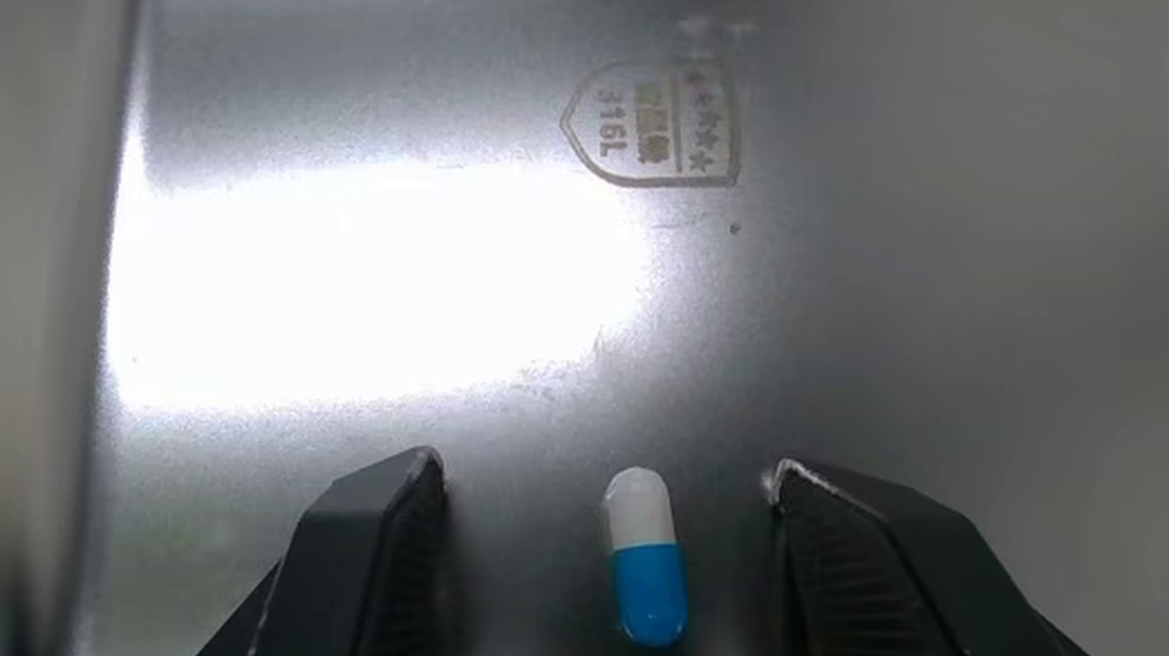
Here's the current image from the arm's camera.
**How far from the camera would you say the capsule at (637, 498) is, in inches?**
Estimated at 4.3in.

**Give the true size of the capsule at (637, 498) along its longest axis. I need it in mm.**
I make the capsule at (637, 498) about 22mm.

